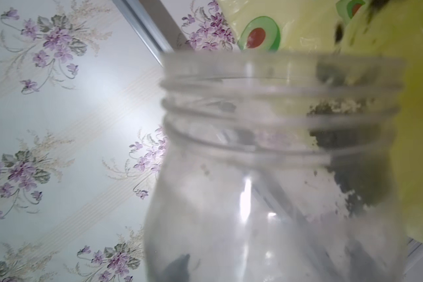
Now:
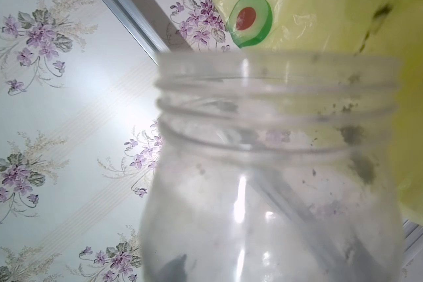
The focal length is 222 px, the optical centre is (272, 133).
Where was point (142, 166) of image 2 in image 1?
[145, 168]
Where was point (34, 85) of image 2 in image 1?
[46, 85]
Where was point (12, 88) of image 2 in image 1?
[26, 87]
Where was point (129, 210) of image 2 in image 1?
[129, 211]
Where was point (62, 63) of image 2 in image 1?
[75, 66]
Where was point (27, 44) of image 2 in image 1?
[44, 47]
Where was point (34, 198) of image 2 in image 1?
[38, 195]
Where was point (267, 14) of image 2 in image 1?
[275, 34]
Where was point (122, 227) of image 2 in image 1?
[121, 228]
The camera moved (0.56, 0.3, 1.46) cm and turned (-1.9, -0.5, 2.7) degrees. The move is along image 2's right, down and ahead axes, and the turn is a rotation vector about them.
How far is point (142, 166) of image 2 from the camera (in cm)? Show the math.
In image 1: (145, 168)
Lens distortion: small
Without the rotation = (145, 168) rotated by (1.9, 0.5, -2.7) degrees = (150, 166)
Parallax in x = 150 − 142 = 8 px, too small to triangulate
Estimated depth ≈ 40.6 cm
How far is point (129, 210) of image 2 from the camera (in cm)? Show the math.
In image 1: (129, 211)
Lens distortion: small, but non-square pixels can throw off triangulation
Estimated depth ≈ 41.4 cm
